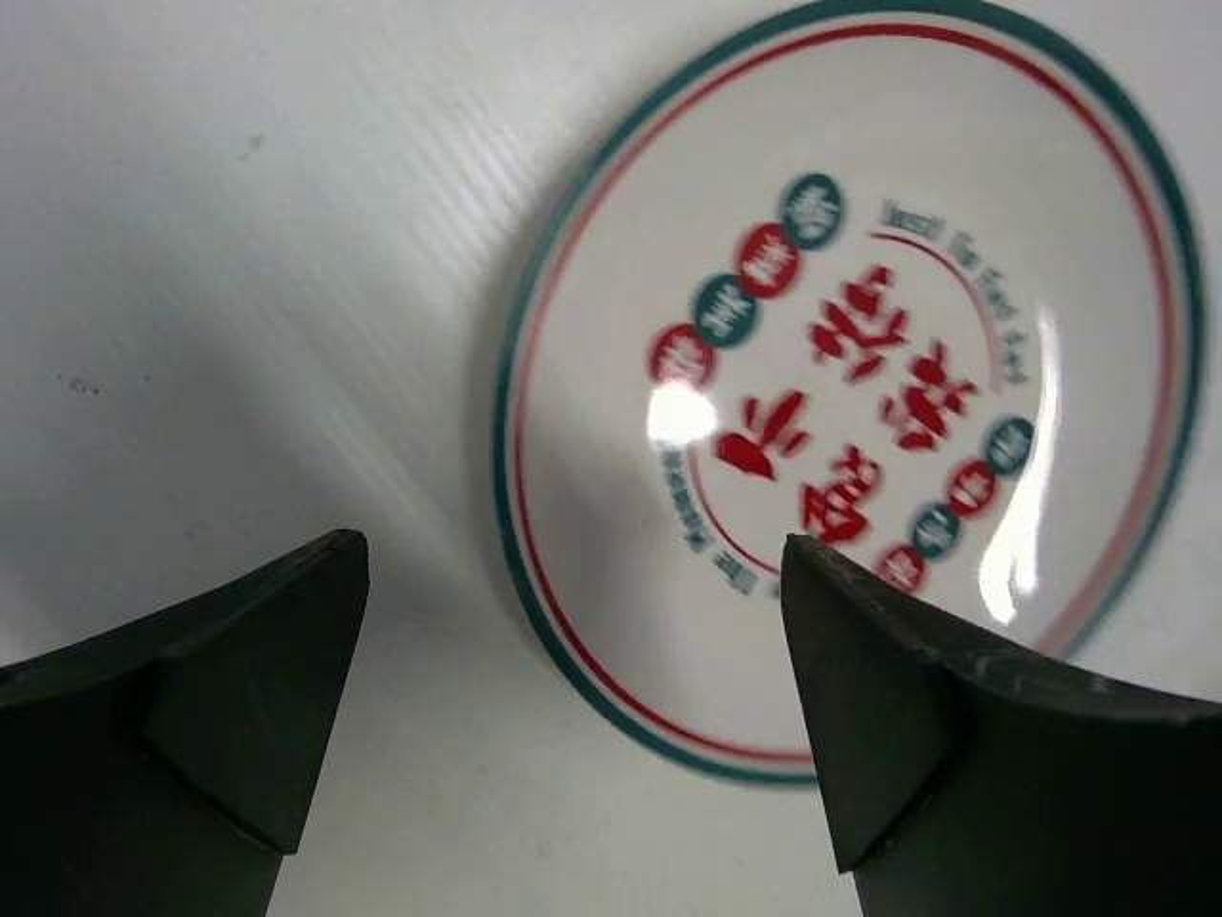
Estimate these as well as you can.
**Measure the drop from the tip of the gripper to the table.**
4 centimeters

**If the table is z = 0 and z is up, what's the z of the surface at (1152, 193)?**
2 centimeters

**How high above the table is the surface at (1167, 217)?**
2 centimeters

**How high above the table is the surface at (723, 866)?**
0 centimeters

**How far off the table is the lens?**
18 centimeters

